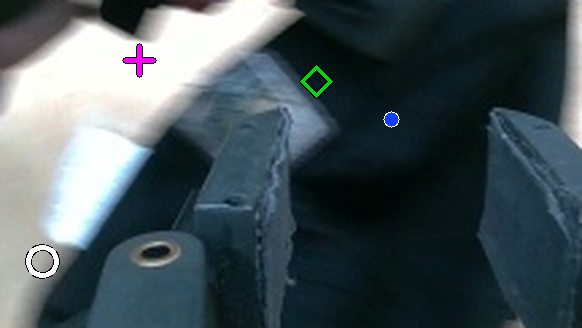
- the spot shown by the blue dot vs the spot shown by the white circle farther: The spot shown by the white circle.
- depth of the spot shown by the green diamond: 17.1 centimeters.
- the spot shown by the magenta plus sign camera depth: 32.1 centimeters.
